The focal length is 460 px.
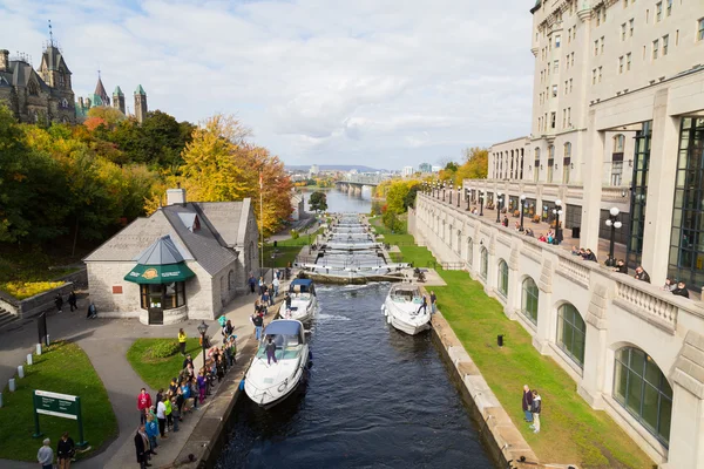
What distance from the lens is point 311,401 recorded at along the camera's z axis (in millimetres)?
22156

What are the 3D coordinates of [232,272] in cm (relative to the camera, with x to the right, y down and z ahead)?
(-928, 297, 3609)

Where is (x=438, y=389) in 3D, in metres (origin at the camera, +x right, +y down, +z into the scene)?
(4.31, 7.77, 23.16)

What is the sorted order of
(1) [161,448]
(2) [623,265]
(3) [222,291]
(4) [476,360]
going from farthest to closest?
(3) [222,291] > (4) [476,360] > (2) [623,265] > (1) [161,448]

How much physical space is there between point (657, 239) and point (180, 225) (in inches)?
1109

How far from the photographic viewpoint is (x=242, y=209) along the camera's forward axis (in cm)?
3888

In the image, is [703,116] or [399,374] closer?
[703,116]

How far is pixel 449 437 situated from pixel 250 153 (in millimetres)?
52529

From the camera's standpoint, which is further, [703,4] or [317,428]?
[703,4]

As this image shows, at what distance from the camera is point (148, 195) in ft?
180

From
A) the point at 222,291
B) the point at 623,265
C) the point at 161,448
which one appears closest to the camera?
the point at 161,448

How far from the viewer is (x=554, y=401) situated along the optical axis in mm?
19047

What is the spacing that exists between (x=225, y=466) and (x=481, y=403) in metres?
10.4

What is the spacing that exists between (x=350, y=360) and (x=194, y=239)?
13941 millimetres

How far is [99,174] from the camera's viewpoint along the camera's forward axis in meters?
46.1

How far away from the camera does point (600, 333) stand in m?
17.9

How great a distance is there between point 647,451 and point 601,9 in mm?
41117

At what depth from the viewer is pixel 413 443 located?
726 inches

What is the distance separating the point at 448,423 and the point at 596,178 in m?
14.1

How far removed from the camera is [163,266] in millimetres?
28594

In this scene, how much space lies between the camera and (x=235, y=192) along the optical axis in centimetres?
5053

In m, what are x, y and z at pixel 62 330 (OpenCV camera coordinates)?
(-17.53, 5.79, 28.06)

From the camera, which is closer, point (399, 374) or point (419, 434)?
point (419, 434)
